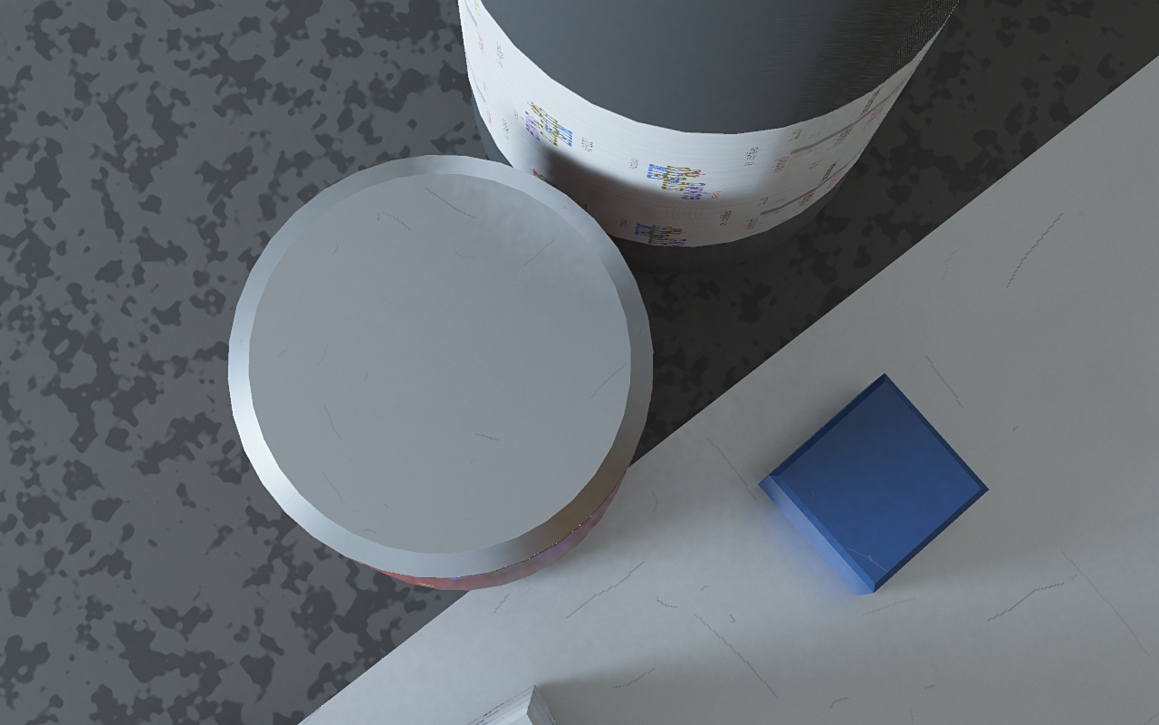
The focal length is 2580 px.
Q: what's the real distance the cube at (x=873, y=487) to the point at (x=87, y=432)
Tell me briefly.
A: About 6.6 inches.
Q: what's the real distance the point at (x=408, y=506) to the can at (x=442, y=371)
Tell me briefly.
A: About 0.9 inches.
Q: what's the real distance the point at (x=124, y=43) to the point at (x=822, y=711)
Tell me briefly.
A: About 8.2 inches.
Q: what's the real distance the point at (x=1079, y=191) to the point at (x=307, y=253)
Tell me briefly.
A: About 7.6 inches.
